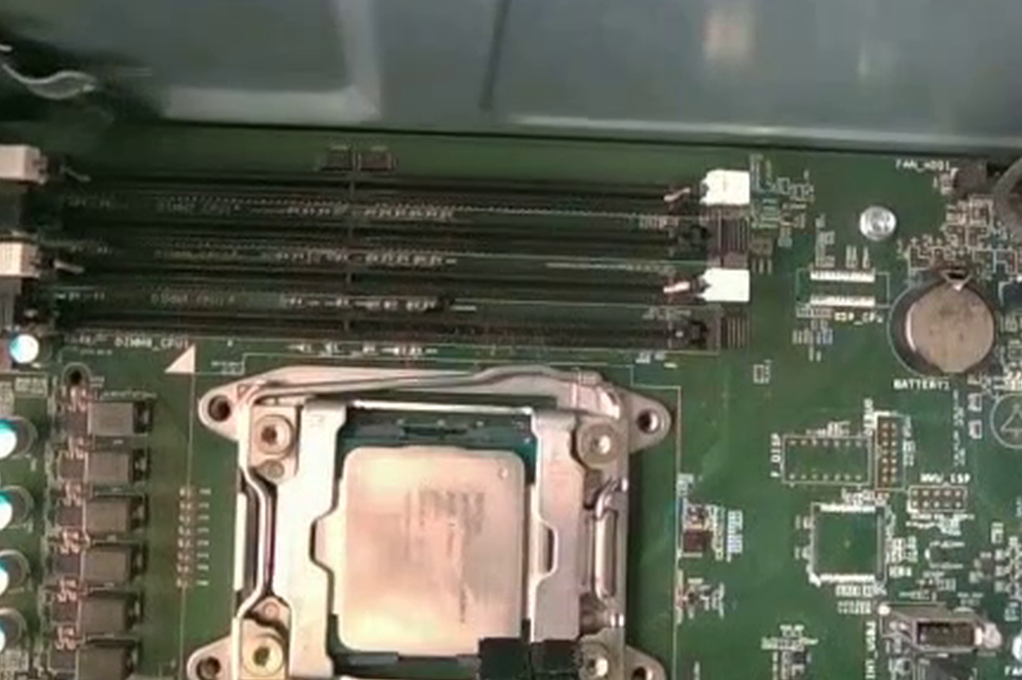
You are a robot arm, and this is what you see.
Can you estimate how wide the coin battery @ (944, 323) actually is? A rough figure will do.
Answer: Approximately 2 centimeters
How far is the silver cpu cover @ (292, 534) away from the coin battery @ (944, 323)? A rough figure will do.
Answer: Approximately 15 centimeters
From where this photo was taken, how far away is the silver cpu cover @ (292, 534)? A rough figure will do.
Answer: Approximately 20 centimeters
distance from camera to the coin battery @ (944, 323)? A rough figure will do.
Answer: Approximately 21 centimeters
